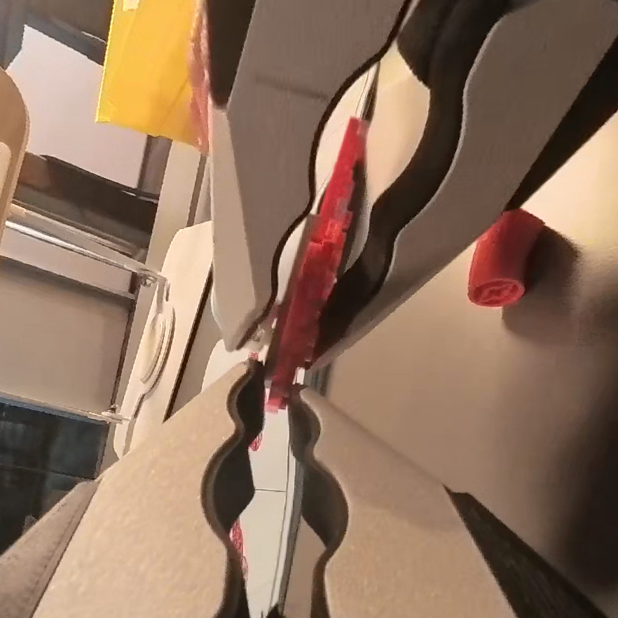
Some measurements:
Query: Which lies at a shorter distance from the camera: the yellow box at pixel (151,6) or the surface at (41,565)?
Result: The surface at (41,565)
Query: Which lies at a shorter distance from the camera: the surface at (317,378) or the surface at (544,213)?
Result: The surface at (544,213)
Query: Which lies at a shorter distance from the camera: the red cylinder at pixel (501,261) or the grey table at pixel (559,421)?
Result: The grey table
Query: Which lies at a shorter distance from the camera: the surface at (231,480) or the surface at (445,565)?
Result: The surface at (445,565)
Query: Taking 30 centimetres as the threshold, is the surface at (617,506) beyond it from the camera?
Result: No
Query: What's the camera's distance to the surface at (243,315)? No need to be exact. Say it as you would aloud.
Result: Fifteen centimetres
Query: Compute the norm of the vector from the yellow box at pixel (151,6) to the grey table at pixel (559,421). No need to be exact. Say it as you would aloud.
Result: Forty centimetres
